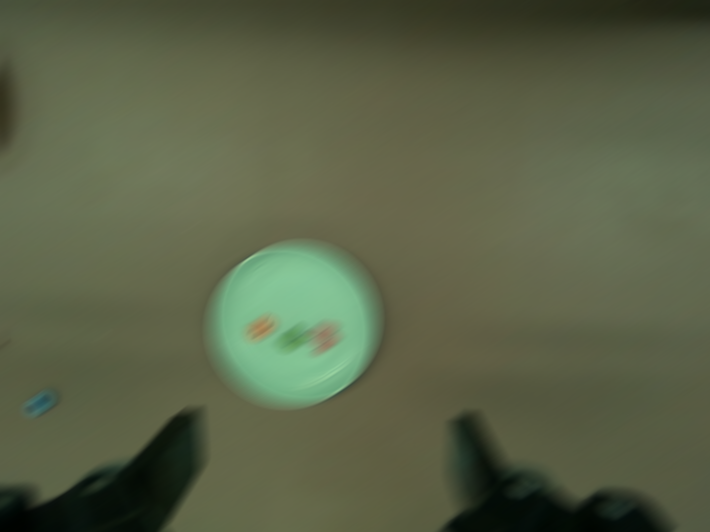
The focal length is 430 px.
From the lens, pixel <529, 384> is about 0.54 m away.
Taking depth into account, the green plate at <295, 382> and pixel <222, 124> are 0.33 m apart.
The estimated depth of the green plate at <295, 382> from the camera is 0.54 m.
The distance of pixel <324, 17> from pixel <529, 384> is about 0.52 m.
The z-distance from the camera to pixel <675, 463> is 0.55 m.
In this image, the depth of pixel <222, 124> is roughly 0.52 m.
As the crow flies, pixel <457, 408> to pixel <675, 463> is 0.29 m.
